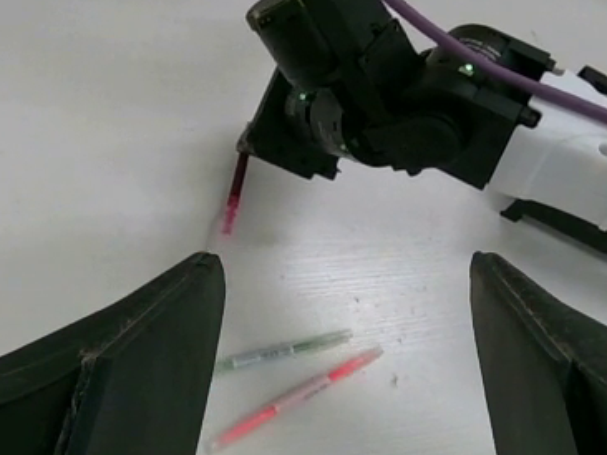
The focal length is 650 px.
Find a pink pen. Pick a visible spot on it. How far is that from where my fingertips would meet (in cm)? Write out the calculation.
Where the fingertips would meet: at (345, 264), depth: about 14.9 cm
Pink pen: at (297, 396), depth: about 49.5 cm
Forward = object depth - fingertip depth = 49.5 - 14.9 = 34.6 cm
Right of the fingertips: about -5.0 cm
Down from the fingertips: about 13.8 cm
Total distance = sqrt(forward^2 + right^2 + down^2) = sqrt(34.6^2 + (-5.0)^2 + 13.8^2) = 37.6 cm
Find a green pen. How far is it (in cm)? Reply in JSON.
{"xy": [327, 341], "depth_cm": 52.4}
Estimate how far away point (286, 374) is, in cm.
50.0
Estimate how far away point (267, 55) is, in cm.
64.7
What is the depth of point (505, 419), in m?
0.111
